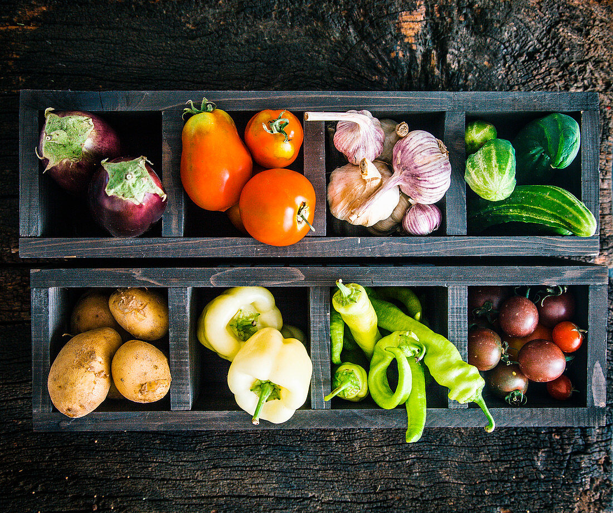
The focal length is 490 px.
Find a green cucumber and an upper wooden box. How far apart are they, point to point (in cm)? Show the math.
Green cucumber: pixel (535, 209), depth ≈ 42.8 cm
Upper wooden box: pixel (319, 159), depth ≈ 43.0 cm
Gap across the image ≈ 19.4 cm
Depth gap = 43.0 - 42.8 = 0.2 cm
Distance = √(gap across the image² + depth gap²) = √(19.4² + 0.2²) = 19.4 cm
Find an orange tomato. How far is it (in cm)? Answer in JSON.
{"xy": [213, 158], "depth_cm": 40.1}
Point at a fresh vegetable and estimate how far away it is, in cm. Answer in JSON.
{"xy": [437, 357], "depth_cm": 41.8}
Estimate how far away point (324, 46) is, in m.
0.490
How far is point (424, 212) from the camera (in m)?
0.429
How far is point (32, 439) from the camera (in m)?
0.504
